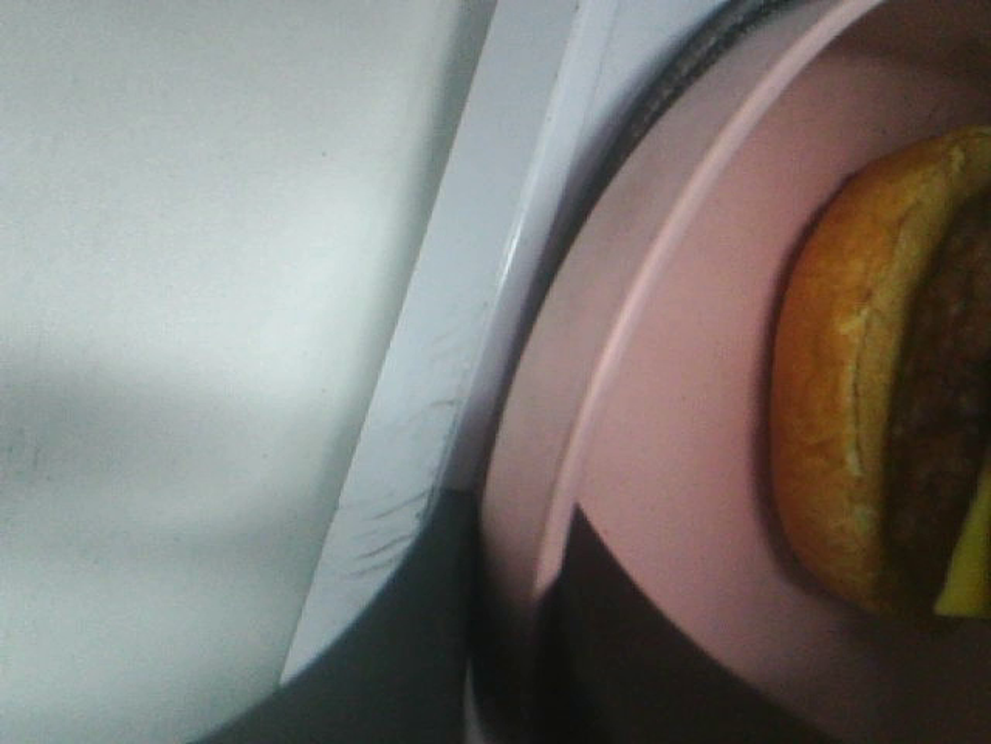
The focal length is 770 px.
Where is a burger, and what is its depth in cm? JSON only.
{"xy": [867, 388], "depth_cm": 13.6}
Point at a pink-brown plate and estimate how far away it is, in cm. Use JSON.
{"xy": [651, 355], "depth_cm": 13.9}
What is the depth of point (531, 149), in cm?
13.0
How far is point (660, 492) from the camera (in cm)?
14.5
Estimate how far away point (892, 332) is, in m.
0.137
